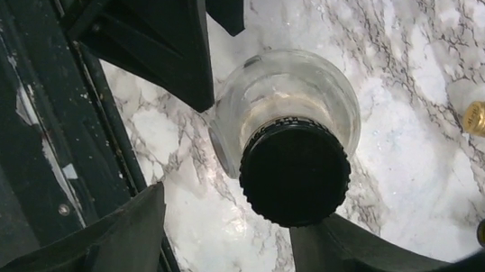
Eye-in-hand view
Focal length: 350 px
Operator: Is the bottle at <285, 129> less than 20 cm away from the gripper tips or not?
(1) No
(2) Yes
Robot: 2
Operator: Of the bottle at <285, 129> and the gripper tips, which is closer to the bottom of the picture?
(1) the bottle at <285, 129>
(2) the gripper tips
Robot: 2
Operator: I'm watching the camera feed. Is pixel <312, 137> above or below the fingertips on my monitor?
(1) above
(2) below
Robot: 1
